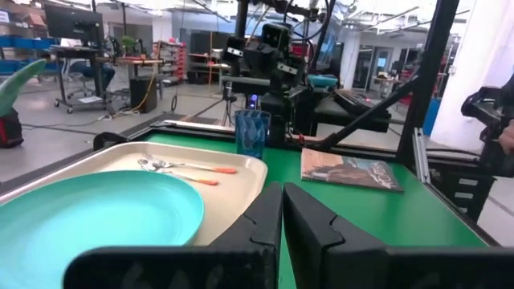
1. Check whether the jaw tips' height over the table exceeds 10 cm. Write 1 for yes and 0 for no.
1
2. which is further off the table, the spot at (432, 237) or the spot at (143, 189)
the spot at (143, 189)
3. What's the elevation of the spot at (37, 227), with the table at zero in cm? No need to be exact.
3 cm
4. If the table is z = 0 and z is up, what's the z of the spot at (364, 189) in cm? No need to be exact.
0 cm
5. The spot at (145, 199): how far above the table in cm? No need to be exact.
2 cm
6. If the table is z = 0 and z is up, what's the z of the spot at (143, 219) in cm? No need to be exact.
2 cm
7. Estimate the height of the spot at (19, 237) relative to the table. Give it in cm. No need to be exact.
3 cm
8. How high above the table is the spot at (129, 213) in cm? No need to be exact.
2 cm
